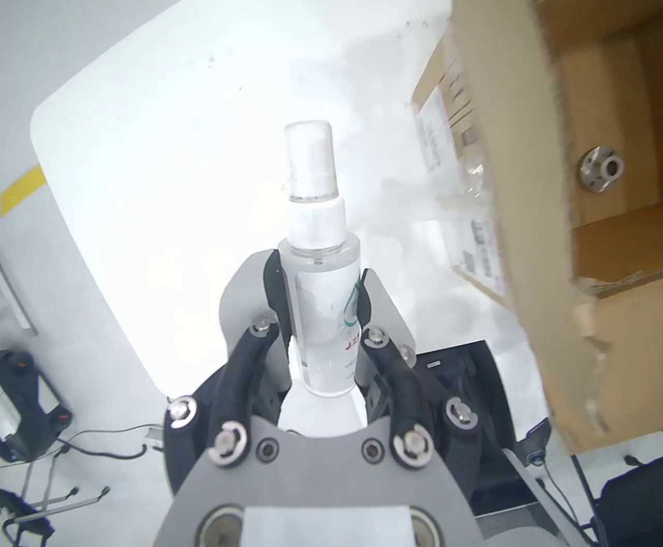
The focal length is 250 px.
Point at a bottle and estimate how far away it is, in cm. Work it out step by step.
Position in the image: (318, 251)
Edge pixels: (282, 265), (359, 252)
Size in the image = √((359 - 282)² + (265 - 252)²) = 78 px
Physical size ≈ 3.5 cm
Distance = focal length × physical size / size in the image = 250 × 3.5 / 78 = 11.2 cm
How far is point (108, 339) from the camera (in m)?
1.257
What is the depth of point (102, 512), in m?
1.760
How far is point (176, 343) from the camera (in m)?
0.460
